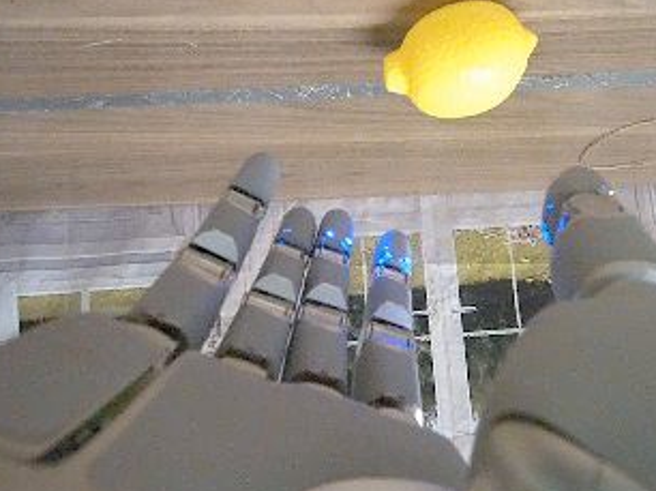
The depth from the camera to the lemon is 26.3cm.
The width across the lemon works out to 6.6cm.
